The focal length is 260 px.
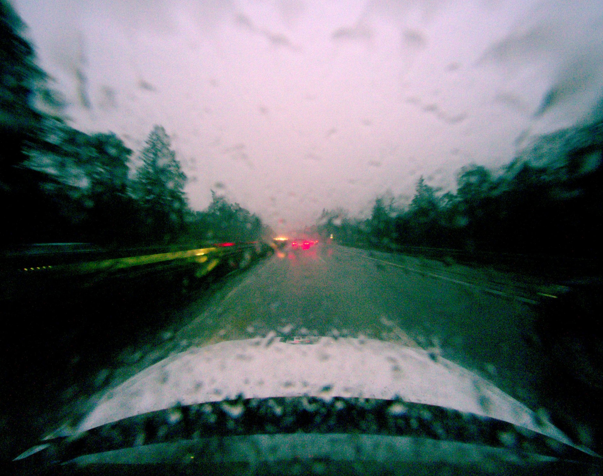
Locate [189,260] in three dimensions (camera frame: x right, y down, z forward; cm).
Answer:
(-437, 88, 1004)

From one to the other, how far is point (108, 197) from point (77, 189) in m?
5.19

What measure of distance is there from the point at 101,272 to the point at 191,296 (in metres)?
2.10

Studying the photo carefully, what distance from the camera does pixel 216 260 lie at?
11002 millimetres

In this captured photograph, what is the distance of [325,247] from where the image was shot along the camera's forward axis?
79767mm

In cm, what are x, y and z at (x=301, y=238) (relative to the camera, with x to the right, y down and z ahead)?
(-10, 8, 2579)

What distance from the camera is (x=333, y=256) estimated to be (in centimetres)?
7946

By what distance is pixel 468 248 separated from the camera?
14.6 metres

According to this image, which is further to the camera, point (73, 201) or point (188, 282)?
point (73, 201)

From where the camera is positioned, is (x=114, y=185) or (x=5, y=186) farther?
(x=114, y=185)

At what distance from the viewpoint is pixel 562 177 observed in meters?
14.5

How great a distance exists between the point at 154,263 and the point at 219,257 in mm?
3878

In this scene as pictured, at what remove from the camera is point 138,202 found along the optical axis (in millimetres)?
39890

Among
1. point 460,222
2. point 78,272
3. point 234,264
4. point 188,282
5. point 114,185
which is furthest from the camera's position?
point 114,185

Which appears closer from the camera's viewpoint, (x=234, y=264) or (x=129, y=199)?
(x=234, y=264)

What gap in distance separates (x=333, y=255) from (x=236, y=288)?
237 feet

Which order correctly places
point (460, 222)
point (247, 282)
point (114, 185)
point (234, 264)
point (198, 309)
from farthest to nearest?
point (114, 185)
point (460, 222)
point (234, 264)
point (247, 282)
point (198, 309)

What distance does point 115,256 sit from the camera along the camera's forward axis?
18.3ft

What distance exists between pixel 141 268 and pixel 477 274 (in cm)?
1570

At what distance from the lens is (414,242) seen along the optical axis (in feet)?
112

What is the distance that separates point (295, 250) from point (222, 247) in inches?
486

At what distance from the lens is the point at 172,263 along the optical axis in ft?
28.8

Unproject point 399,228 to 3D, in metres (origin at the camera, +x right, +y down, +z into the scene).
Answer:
(13.25, -1.32, 35.75)
